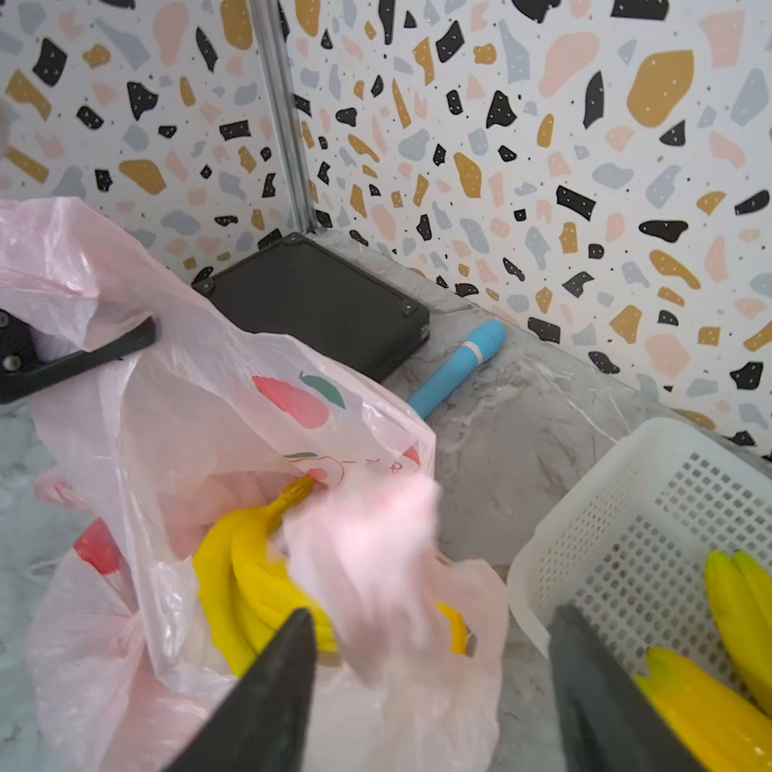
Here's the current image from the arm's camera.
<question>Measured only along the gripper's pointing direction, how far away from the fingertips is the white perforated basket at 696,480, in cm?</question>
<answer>~29.2 centimetres.</answer>
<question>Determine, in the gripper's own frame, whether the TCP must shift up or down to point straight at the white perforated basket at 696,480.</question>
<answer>Down.</answer>
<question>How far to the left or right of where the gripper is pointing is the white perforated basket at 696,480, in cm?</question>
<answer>26.4 centimetres right.</answer>
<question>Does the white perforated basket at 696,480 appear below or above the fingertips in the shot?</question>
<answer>Above.</answer>
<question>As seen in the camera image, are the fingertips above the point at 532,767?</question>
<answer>Yes.</answer>
